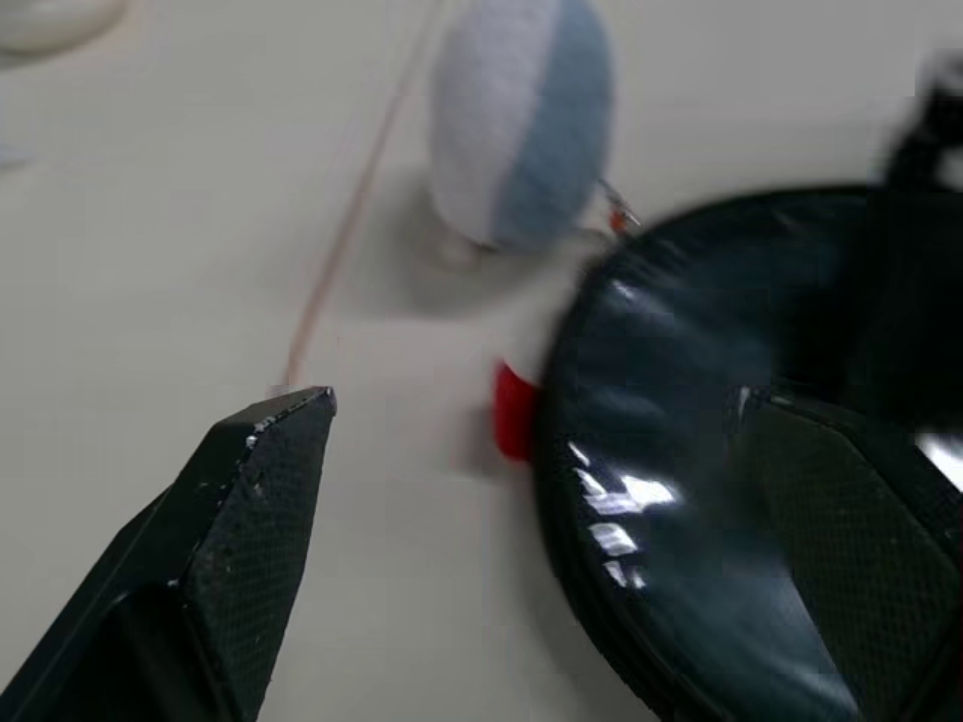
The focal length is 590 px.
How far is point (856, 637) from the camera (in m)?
0.069
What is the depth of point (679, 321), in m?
0.169
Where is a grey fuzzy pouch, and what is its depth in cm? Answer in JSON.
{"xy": [519, 121], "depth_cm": 16.6}
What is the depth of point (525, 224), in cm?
18.4
